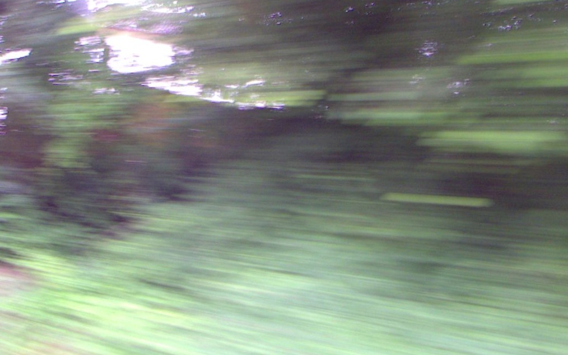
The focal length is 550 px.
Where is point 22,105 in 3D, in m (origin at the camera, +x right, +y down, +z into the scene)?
(-3.26, -0.89, 6.66)

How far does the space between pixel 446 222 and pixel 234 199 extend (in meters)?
2.18

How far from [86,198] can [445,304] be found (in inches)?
236

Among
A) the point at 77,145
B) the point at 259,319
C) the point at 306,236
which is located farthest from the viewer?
the point at 77,145

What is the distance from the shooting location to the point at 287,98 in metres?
3.56

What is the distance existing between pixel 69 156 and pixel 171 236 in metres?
2.90

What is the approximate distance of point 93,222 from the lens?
863cm

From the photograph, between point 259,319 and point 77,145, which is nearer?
point 259,319

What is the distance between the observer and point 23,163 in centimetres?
797

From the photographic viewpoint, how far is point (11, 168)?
24.3 ft

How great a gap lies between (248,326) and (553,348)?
5.59 feet

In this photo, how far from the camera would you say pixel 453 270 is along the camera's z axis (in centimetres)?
442

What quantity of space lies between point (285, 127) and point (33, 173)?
4.16 metres

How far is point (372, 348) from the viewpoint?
3.55 meters

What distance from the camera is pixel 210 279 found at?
4898 mm

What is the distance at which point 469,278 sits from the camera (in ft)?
14.1

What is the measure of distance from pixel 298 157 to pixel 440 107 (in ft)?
8.14

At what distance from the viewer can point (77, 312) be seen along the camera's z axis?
15.6 feet

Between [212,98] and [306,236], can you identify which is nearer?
[212,98]

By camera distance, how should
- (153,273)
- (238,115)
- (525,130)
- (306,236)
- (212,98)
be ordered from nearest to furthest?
(525,130), (212,98), (306,236), (153,273), (238,115)

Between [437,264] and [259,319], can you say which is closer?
[259,319]

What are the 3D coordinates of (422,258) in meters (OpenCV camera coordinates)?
(0.95, 0.55, 4.01)

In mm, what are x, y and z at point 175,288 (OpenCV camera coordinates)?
(-1035, 1016, 5128)
